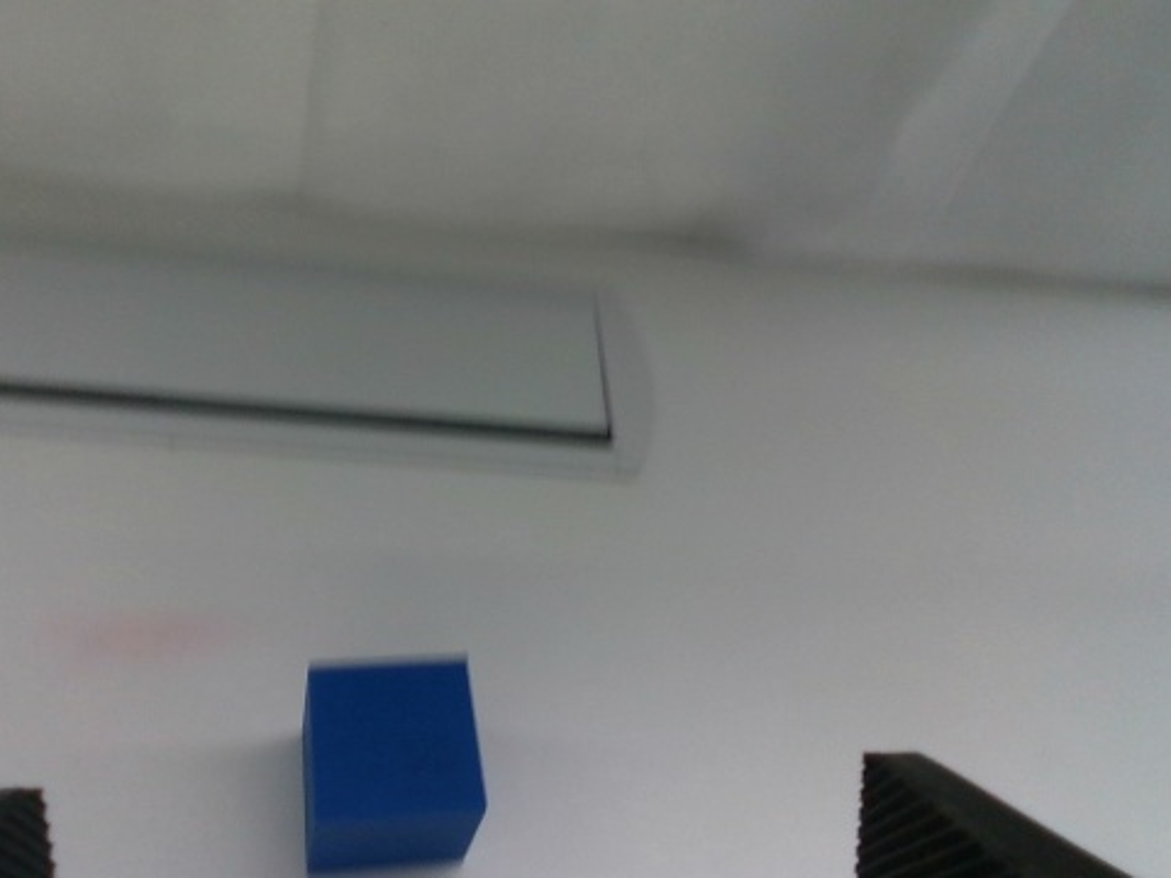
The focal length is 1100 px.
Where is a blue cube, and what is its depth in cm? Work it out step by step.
Position in the image: (396, 781)
Edges: (305, 768), (478, 759)
Size in pixels = sqrt((478 - 305)^2 + (768 - 759)^2) = 173 px
True size ≈ 5.1 cm
Distance from the camera = focal length * true size / size in pixels = 1100 * 5.1 / 173 = 32.4 cm
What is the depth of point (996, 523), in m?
0.50
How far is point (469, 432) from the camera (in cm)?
48.5
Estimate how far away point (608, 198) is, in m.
0.56
